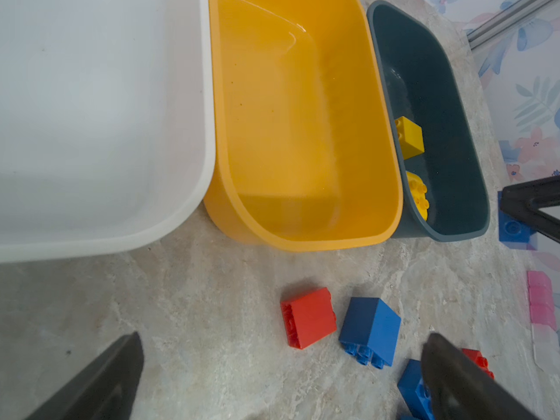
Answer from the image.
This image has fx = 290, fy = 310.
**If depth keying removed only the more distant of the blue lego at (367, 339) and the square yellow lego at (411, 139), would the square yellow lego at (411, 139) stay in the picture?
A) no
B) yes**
A) no

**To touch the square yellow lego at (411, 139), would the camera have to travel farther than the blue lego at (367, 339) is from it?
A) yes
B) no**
A) yes

